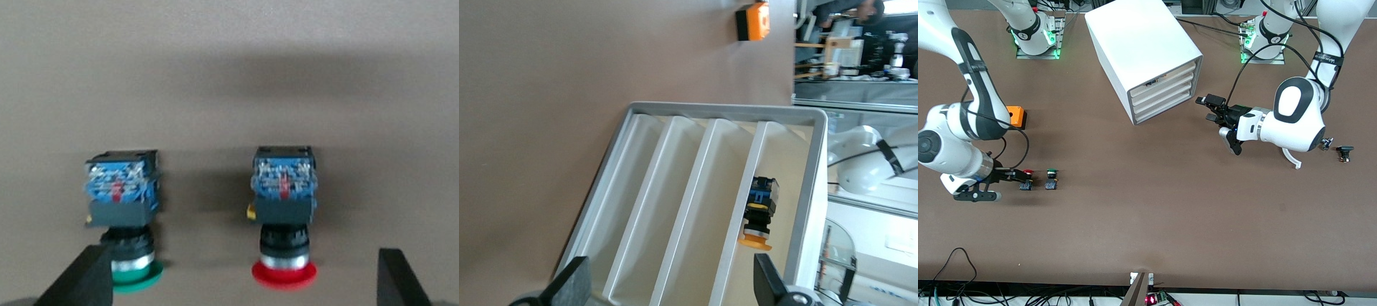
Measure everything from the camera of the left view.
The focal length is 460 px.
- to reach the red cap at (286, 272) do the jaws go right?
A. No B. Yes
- B. Yes
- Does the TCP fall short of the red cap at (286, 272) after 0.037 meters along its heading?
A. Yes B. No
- A. Yes
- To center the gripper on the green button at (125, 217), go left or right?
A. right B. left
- B. left
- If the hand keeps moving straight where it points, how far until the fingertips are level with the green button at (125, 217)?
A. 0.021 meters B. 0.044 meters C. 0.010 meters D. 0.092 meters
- D. 0.092 meters
